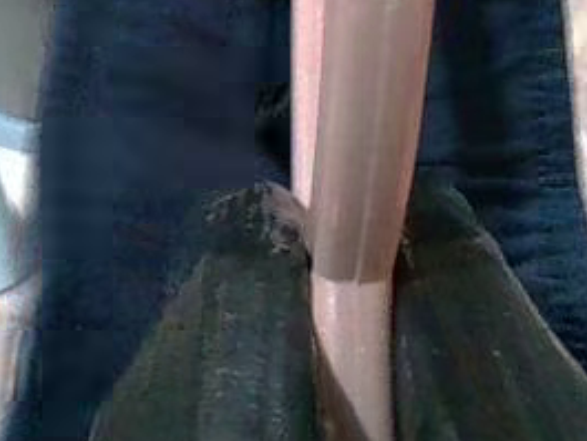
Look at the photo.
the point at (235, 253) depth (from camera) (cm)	7
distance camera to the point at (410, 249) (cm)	8
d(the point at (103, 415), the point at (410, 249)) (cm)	3
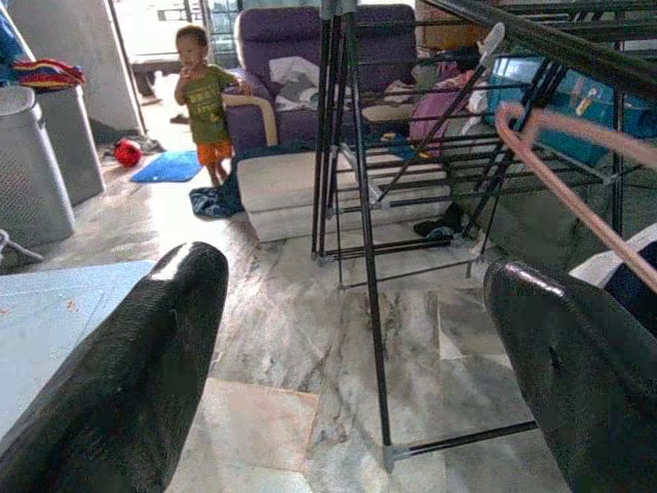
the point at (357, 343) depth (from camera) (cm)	120
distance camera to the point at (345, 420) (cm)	100
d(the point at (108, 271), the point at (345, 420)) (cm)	83
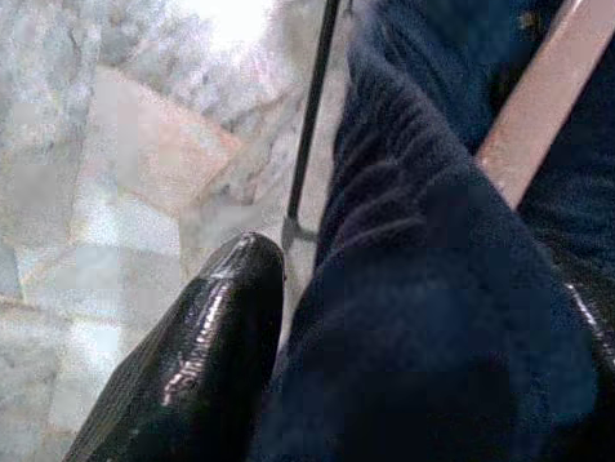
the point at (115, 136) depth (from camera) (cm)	95
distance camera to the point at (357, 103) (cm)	10
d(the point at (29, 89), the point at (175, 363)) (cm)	107
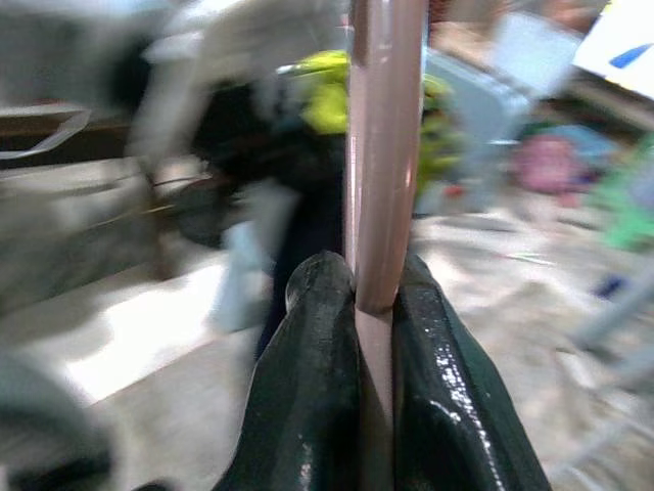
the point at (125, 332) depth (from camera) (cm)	91
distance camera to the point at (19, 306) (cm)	90
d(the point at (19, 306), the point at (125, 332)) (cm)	23
